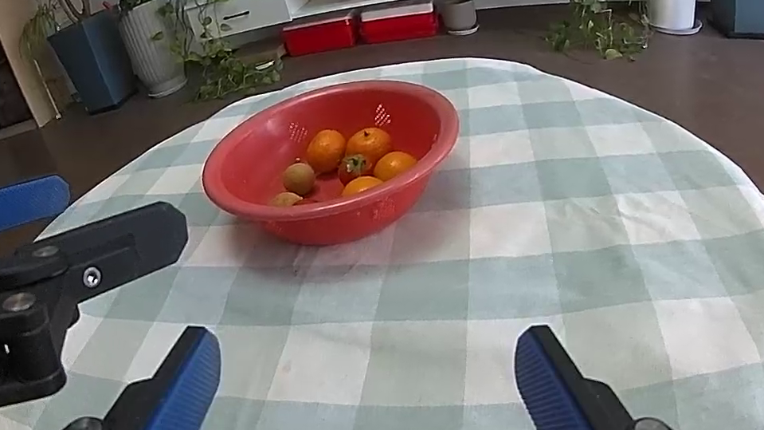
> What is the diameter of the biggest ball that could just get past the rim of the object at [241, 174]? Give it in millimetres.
182
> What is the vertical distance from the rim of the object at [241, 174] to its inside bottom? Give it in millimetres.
55
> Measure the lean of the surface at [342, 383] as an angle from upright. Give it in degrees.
90
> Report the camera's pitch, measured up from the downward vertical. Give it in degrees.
54
